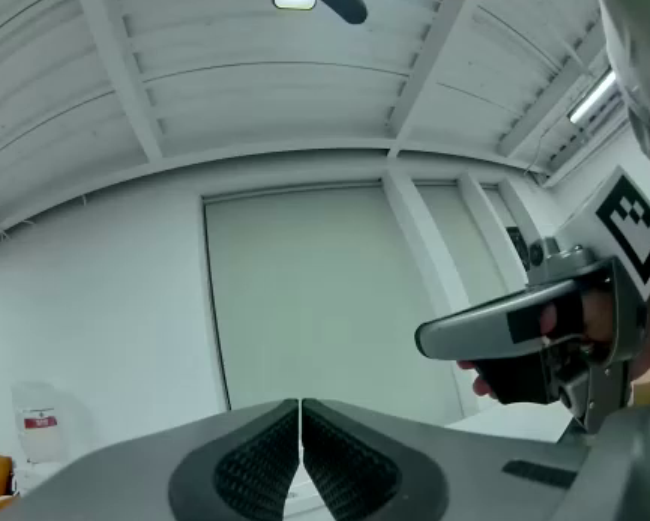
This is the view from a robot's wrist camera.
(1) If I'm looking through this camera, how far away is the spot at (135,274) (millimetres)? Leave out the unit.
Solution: 1077
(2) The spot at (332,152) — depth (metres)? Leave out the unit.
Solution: 1.798
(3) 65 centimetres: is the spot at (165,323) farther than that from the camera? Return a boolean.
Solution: True
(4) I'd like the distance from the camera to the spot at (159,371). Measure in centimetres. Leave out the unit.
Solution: 89.5
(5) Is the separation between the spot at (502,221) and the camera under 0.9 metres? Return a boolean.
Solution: False
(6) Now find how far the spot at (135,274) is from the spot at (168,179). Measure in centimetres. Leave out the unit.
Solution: 74.8
